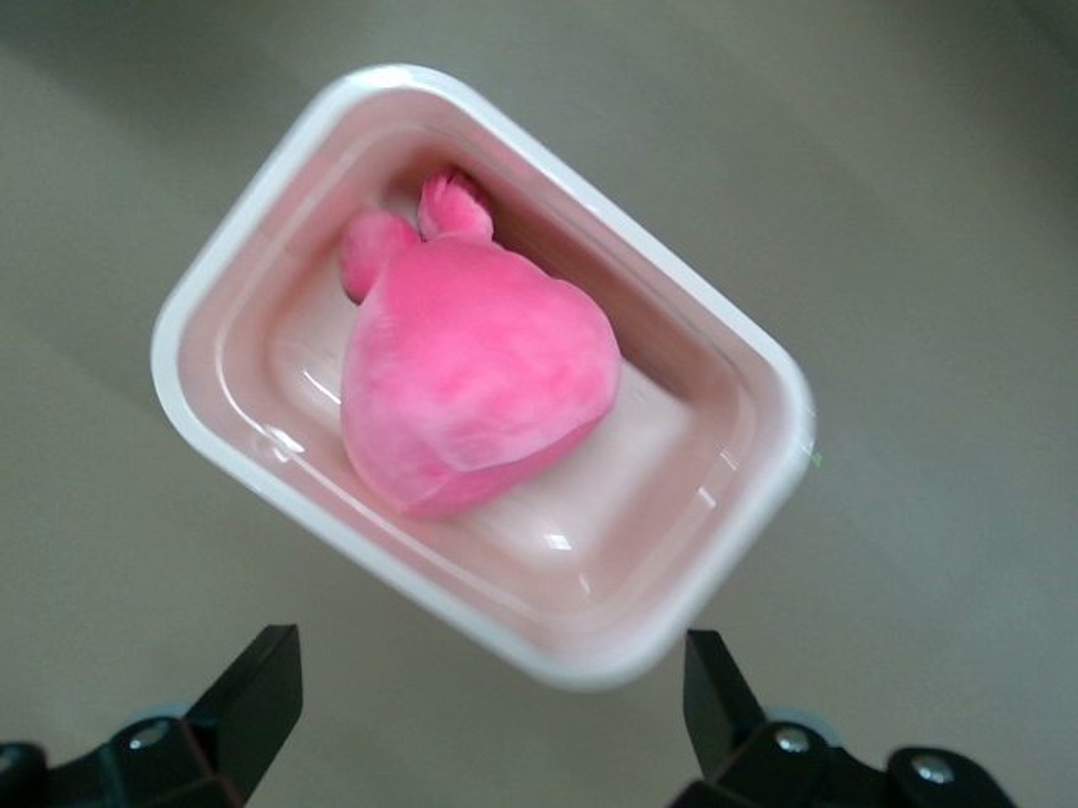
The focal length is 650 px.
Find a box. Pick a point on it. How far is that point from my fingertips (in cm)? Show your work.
Where the fingertips would meet: at (500, 643), depth ≈ 16.4 cm
Box: at (581, 573), depth ≈ 51.4 cm
Forward = object depth - fingertip depth = 51.4 - 16.4 = 35.0 cm
Right of the fingertips ≈ 4.1 cm
Down from the fingertips ≈ 7.2 cm
Straight-line distance = √(forward² + right² + down²) = √(35.0² + 4.1² + 7.2²) = 36.0 cm
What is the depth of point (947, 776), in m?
0.093
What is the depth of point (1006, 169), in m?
0.533
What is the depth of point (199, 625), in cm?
48.5
